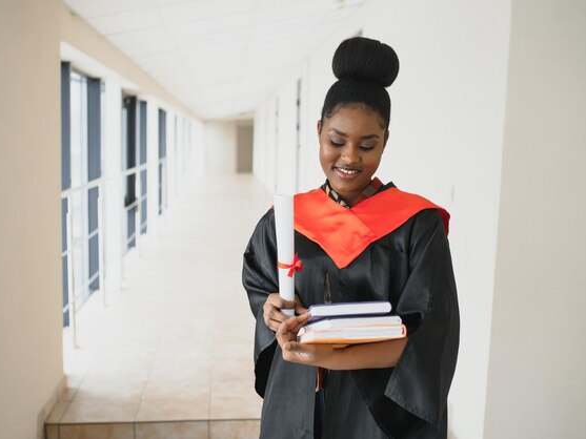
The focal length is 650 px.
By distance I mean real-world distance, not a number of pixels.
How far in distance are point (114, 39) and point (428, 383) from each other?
9.91ft

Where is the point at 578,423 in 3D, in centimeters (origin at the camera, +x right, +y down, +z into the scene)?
(87, 62, 198)

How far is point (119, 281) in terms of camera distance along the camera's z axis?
4447mm

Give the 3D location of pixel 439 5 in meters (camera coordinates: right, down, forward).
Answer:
(0.54, -0.79, 2.39)

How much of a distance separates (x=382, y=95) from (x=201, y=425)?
1641 millimetres

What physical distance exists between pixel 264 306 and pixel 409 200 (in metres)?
0.32

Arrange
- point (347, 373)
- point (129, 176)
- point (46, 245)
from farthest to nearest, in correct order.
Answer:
point (129, 176) → point (46, 245) → point (347, 373)

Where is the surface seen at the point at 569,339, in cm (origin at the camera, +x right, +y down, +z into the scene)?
(82, 36, 194)

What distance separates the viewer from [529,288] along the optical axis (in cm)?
190

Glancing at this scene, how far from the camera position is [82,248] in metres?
4.35

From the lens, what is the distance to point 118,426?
2342 mm

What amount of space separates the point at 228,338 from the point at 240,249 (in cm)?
254

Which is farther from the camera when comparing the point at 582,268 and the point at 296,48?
the point at 296,48

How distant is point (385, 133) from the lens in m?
1.17

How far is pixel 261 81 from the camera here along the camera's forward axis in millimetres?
8143

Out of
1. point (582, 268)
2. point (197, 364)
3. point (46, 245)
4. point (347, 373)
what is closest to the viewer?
point (347, 373)

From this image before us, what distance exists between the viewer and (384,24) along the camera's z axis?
3281mm

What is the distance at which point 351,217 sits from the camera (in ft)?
3.82

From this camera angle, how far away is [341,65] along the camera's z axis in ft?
3.79

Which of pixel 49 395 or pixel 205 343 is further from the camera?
pixel 205 343

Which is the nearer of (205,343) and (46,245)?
(46,245)

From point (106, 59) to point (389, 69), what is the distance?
108 inches

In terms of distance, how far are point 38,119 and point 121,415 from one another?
111 cm
